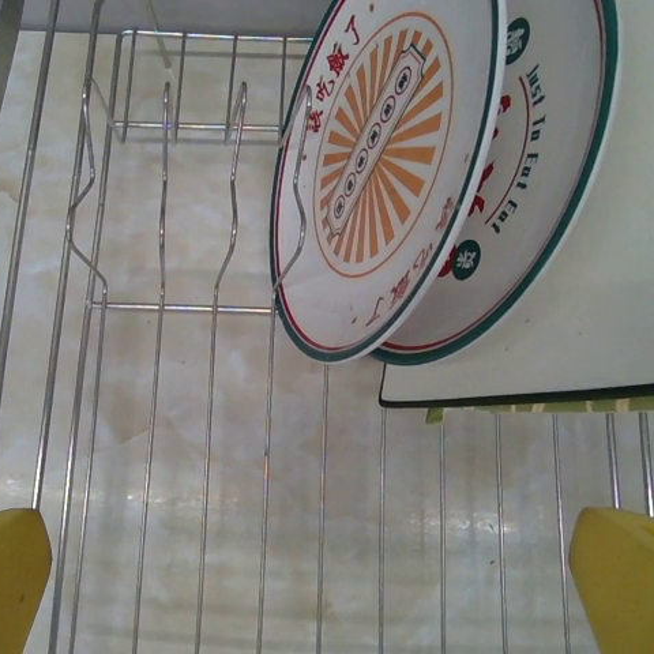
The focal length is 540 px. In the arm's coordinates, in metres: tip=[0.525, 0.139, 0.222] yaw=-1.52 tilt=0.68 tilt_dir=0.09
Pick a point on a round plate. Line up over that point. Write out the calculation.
Round plate: at (402, 78)
Going straight down, the gripper lands at: (318, 481)
Error right in the image ≈ 0.036 m
Error up in the image ≈ 0.163 m
Image right, in the arm's axes = (cos(yaw), sin(yaw)) = (cos(-1.52), sin(-1.52)) = (0.051, -0.999)
Image up, in the arm's axes = (-sin(yaw), cos(yaw)) = (0.999, 0.051)
Move = error right × image right + error up × image up = 0.036 × (0.051, -0.999) + 0.163 × (0.999, 0.051) = (0.165, -0.028) m
Target = tip + move = (0.525, 0.139) + (0.165, -0.028) = (0.690, 0.111) m
Distance to move = √(0.165² + (-0.028)²) = 0.167 m
Already lined up (within 0.02 m)? 0.167 ≥ 0.02, so no
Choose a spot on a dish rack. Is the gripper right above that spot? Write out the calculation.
Dish rack: at (438, 551)
Going straight down, the gripper lands at: (318, 481)
Error right in the image ≈ 0.064 m
Error up in the image ≈ -0.037 m
Image right, in the arm's axes = (cos(yaw), sin(yaw)) = (cos(-1.52), sin(-1.52)) = (0.051, -0.999)
Image up, in the arm's axes = (-sin(yaw), cos(yaw)) = (0.999, 0.051)
Move = error right × image right + error up × image up = 0.064 × (0.051, -0.999) + (-0.037) × (0.999, 0.051) = (-0.034, -0.066) m
Target = tip + move = (0.525, 0.139) + (-0.034, -0.066) = (0.491, 0.073) m
Distance to move = √((-0.034)² + (-0.066)²) = 0.074 m
Lined up (within 0.02 m)? 0.074 ≥ 0.02, so no
